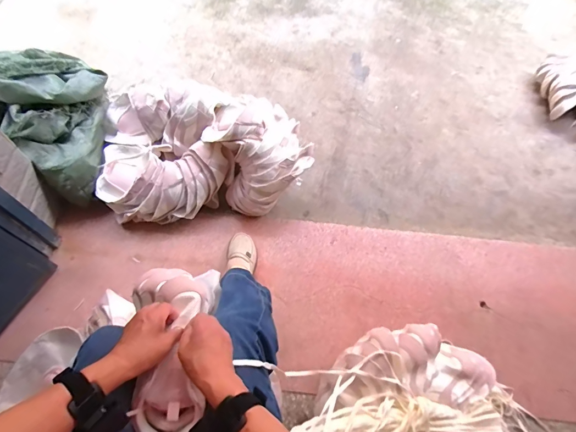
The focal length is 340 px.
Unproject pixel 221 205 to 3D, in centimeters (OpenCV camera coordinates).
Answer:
(-22.3, -3.4, 109.6)

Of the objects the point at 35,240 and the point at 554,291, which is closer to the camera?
the point at 35,240

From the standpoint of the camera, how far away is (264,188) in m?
0.98

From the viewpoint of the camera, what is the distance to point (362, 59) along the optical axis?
165.9 cm

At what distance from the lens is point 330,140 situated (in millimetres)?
1349

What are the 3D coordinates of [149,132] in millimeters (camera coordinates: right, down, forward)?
(-426, -257, 993)

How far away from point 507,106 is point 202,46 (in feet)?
4.68

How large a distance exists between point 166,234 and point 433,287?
0.84 meters

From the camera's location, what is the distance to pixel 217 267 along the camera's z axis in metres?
0.98

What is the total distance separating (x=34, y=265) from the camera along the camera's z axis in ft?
2.58

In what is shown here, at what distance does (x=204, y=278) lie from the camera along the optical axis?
28.96 inches

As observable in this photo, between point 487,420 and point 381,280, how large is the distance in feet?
1.31

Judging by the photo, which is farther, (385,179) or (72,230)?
(385,179)

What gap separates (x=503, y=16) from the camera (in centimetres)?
202.4

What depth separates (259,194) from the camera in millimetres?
998

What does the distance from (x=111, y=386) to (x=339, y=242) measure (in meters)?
0.81

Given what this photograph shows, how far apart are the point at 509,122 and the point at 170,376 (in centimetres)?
166.7

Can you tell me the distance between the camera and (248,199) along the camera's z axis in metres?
1.00

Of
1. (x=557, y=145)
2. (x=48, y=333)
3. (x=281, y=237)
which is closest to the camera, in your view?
(x=48, y=333)

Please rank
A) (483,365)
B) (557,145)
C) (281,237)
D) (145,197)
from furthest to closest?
(557,145) → (281,237) → (145,197) → (483,365)

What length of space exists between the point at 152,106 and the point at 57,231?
472 mm

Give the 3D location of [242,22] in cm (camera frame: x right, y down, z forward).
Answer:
(-25.1, -103.3, 177.4)
